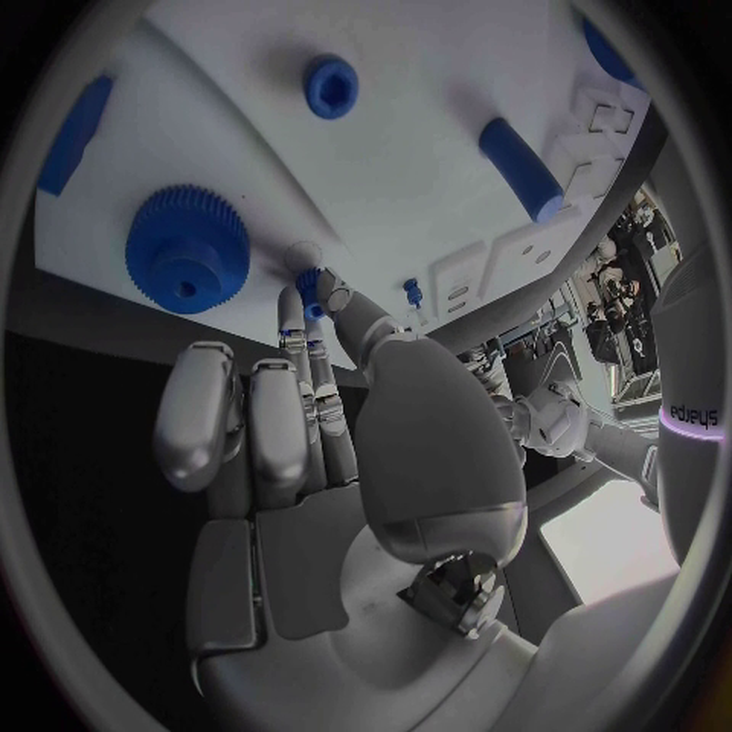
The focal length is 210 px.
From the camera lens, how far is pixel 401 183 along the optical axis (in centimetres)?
8.1

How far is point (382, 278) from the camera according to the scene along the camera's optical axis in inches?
6.21

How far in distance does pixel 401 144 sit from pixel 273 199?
57 mm

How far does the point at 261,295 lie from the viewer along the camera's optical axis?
12.8 centimetres

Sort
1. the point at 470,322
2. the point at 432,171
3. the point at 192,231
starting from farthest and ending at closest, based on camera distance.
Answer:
the point at 470,322 > the point at 432,171 > the point at 192,231

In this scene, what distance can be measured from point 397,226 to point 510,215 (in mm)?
99

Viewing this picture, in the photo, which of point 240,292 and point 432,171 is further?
point 240,292

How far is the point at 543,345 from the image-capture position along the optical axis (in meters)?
1.127

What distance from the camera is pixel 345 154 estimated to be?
0.063 metres

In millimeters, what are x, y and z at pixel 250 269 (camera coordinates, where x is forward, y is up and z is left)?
(105, 45, 63)

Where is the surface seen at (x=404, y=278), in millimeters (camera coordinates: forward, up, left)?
(167, 60, -38)

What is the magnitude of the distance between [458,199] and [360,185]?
0.198 ft

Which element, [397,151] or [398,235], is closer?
[397,151]

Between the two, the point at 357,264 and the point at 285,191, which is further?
the point at 357,264

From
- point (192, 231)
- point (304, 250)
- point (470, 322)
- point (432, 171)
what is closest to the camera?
point (192, 231)

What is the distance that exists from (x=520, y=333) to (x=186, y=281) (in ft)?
5.100

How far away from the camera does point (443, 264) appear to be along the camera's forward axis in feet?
0.513

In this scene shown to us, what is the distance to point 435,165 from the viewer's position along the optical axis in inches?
2.91

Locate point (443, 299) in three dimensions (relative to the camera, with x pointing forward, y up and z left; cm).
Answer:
(20.7, 5.8, -9.0)

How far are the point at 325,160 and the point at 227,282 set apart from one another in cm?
6.3

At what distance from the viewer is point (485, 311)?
1.117ft

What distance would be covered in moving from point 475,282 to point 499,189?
108 millimetres

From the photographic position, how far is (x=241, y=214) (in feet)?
0.245
